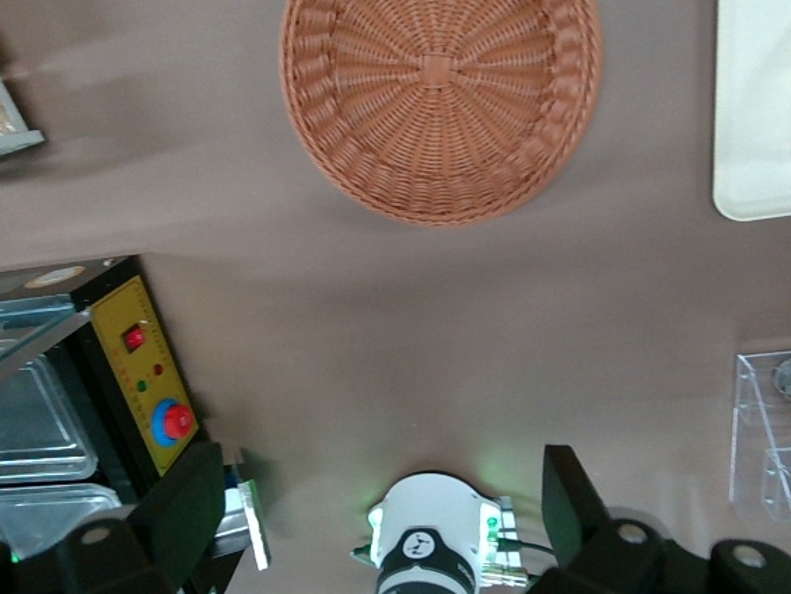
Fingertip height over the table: 0.454 m
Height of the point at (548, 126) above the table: 0.031 m
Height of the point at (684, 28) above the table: 0.000 m
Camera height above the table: 0.581 m
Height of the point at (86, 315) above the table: 0.116 m
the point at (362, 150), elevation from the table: 0.015 m
